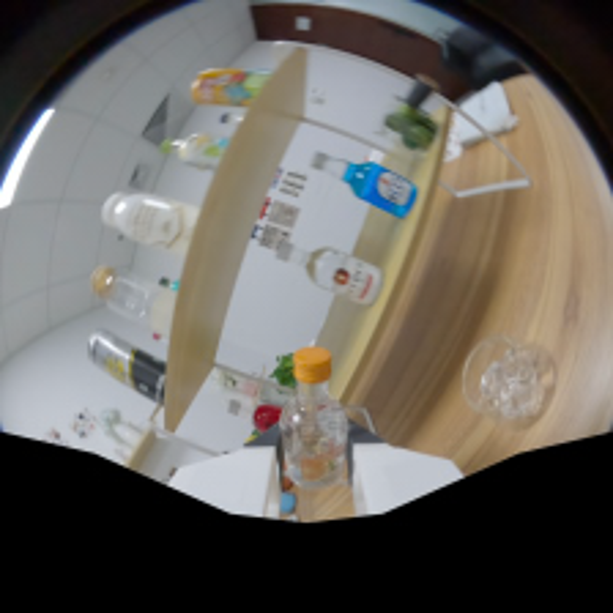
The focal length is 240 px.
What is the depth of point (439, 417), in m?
0.256
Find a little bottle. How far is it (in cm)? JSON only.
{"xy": [348, 277], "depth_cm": 20.3}
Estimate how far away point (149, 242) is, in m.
0.190
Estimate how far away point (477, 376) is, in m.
0.167
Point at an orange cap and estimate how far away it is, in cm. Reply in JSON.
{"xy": [316, 368], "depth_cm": 9.3}
